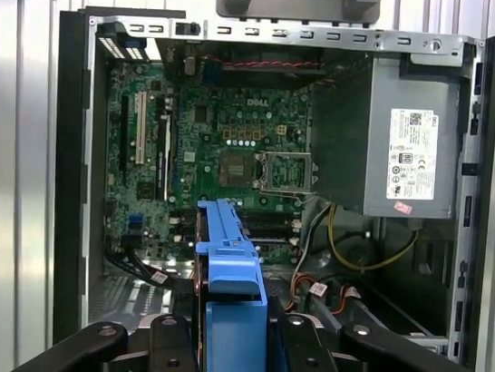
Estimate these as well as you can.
Question: Determine the physical width of the grey power supply box at (x=384, y=140).
Answer: Around 0.156 m, I'd say.

